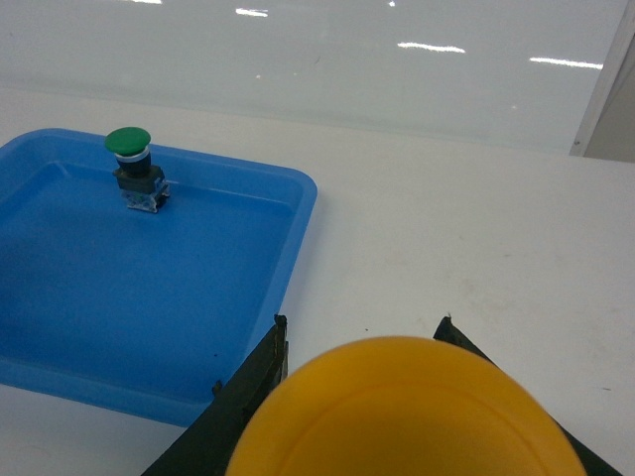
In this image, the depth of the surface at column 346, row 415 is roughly 63 mm.
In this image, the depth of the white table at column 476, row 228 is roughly 413 mm.
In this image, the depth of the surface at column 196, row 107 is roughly 562 mm.
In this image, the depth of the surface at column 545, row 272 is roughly 378 mm.
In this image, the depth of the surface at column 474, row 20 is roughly 478 mm.
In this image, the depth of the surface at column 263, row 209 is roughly 403 mm.
